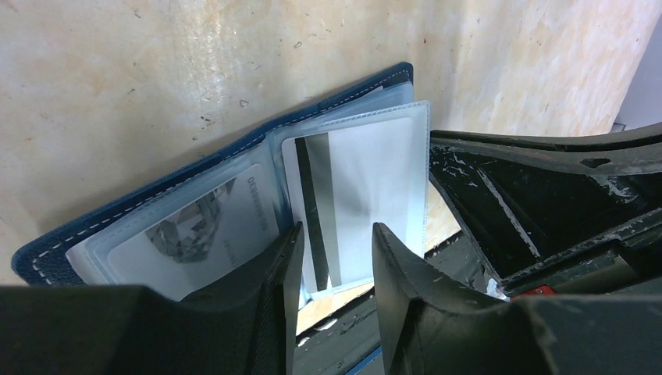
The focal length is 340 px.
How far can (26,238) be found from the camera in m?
0.091

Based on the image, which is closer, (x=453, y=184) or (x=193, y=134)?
(x=193, y=134)

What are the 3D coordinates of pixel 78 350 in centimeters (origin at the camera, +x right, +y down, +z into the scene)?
(-2.4, 1.5, 3.1)

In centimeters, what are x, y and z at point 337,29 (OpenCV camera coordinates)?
(0.0, -6.1, 12.9)

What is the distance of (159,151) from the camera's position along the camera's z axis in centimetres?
10.4

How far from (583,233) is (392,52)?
0.361 feet

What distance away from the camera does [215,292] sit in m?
0.076

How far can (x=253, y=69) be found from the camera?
11.4cm

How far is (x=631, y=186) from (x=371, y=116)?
0.100m

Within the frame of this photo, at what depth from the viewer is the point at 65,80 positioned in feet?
0.274

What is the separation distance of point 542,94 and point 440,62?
0.514ft

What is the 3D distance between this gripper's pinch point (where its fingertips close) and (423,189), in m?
0.052

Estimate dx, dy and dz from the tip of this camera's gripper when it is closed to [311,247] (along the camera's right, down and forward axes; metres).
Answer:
(-0.011, 0.008, 0.004)

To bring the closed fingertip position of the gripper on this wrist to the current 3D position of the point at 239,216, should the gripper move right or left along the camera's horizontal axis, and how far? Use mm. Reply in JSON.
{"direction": "left", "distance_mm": 35}

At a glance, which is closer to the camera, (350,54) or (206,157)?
(206,157)

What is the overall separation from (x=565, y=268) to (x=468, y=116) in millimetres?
113

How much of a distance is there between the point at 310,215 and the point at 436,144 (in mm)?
74

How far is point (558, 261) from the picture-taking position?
5.46 inches

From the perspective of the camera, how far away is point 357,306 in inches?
8.59

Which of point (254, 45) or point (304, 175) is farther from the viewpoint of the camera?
point (304, 175)

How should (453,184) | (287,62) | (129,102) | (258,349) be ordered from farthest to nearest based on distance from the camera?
(453,184)
(287,62)
(129,102)
(258,349)

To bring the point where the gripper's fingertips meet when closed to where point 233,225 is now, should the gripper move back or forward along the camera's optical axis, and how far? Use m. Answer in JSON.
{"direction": "back", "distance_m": 0.030}

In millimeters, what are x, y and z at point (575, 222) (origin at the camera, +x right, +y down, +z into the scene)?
(100, 14, 140)

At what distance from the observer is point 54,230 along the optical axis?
0.092 m

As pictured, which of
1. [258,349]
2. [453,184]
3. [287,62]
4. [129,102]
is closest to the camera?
[258,349]

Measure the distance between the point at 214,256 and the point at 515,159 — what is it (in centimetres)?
12.9

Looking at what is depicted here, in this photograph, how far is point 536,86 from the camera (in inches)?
10.46
